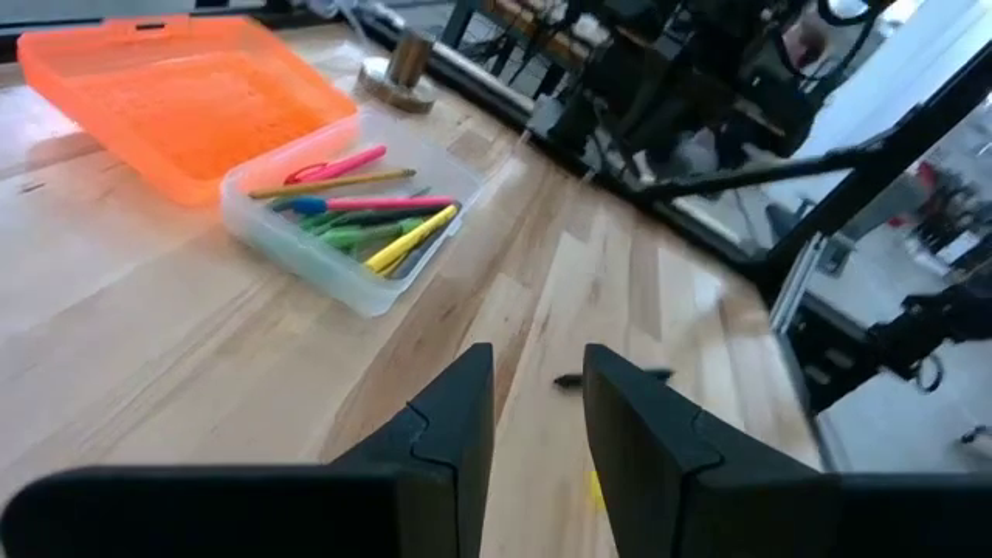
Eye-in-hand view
Prompt: Please give the three-axis offset from the jaws to the pink pen at pixel [321, 171].
Response: Travel 6.0 in to the left, 0.1 in up and 12.2 in forward.

